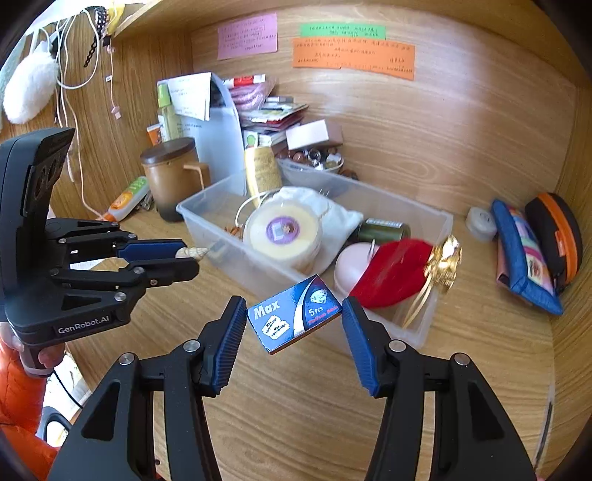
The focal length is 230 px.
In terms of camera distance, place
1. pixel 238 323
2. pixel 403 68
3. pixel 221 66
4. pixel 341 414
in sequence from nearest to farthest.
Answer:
pixel 238 323 < pixel 341 414 < pixel 403 68 < pixel 221 66

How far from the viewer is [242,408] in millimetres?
144

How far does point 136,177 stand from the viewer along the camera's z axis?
379mm

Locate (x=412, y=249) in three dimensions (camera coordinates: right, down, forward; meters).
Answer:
(0.083, 0.002, 0.143)

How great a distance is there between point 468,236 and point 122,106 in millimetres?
662

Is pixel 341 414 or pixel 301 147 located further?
pixel 301 147

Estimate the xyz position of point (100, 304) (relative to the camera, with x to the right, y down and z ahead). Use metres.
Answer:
(-0.100, 0.030, 0.085)

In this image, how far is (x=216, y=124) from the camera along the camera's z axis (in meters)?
0.32

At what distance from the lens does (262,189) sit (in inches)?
11.02

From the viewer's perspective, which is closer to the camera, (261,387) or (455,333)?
(261,387)

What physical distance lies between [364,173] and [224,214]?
0.855 feet

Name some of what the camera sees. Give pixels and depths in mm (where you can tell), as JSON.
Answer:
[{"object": "round lidded tub", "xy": [283, 231], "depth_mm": 195}, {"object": "red pouch", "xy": [392, 272], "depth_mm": 147}, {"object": "orange-trimmed case", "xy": [555, 233]}, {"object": "blue pouch", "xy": [525, 259]}, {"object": "bin", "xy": [440, 222], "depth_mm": 207}]

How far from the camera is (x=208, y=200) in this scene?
0.26 m

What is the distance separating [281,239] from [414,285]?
11.1 centimetres

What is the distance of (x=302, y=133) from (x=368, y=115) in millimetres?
118

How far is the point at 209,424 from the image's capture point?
13.1 centimetres

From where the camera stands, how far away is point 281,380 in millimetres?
164

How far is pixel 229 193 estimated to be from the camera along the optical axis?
0.28m
